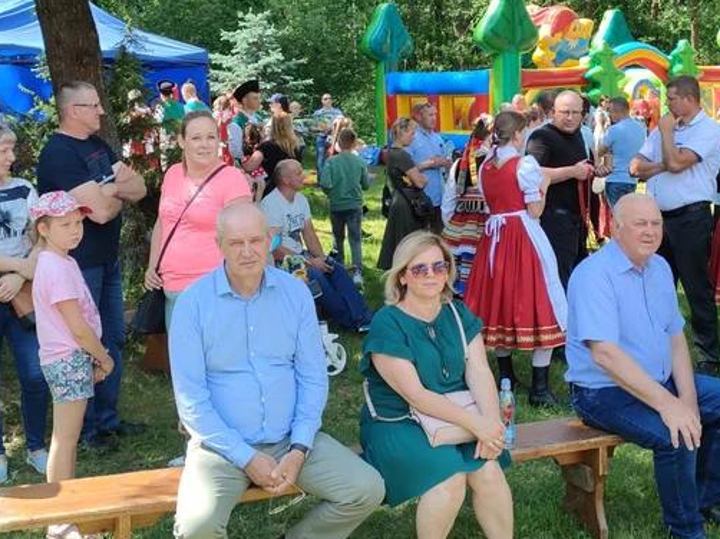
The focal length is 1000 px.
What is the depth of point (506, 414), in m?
3.756
